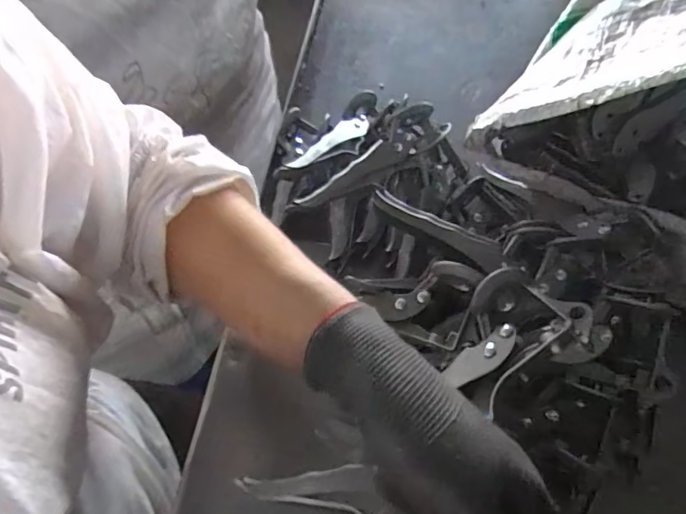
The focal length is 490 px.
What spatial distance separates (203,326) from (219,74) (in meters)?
0.53

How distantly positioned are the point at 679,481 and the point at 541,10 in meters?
0.61

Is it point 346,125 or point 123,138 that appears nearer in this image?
point 123,138

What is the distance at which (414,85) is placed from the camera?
23.82 inches

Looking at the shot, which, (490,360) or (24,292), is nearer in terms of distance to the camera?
(24,292)

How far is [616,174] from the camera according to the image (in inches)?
15.92

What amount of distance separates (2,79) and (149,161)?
3.75 inches

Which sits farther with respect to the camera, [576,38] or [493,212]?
[493,212]

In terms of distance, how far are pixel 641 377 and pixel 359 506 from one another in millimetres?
191

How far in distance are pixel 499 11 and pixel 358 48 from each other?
0.21 meters

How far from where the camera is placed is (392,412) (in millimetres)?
214

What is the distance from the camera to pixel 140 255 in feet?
0.91

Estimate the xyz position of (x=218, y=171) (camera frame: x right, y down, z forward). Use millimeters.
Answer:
(-72, -49, 280)

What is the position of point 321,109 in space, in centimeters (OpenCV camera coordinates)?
(-2.7, -18.1, 59.9)

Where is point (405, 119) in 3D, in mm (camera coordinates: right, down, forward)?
(57, -129, 461)

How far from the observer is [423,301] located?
0.34 meters

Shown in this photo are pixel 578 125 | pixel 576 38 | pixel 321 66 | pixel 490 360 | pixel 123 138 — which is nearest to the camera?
pixel 123 138

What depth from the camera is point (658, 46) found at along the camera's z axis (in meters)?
0.30

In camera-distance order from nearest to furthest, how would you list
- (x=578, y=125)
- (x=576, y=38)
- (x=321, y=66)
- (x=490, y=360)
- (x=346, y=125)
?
(x=490, y=360)
(x=576, y=38)
(x=578, y=125)
(x=346, y=125)
(x=321, y=66)

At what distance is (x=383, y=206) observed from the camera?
382mm

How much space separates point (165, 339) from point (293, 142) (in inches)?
25.85

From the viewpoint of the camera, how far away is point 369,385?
21.9 cm

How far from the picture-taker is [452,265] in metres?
0.34
